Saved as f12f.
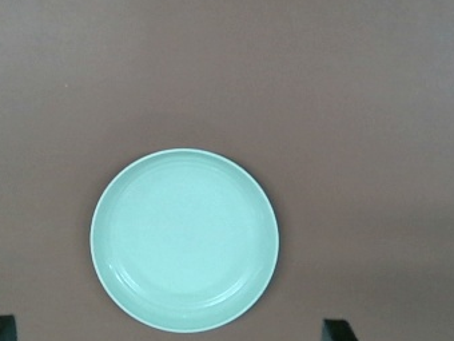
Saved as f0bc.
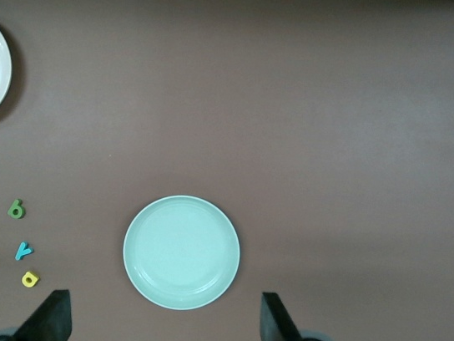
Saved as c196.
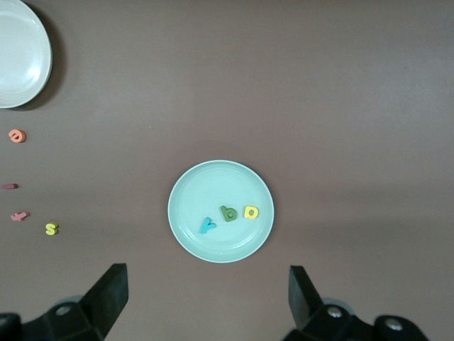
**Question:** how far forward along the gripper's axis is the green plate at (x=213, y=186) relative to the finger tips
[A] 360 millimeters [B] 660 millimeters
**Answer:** A

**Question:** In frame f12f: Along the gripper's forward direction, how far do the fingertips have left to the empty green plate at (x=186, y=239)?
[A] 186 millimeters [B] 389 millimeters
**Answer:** B

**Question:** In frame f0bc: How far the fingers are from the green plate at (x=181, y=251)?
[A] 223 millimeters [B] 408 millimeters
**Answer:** B

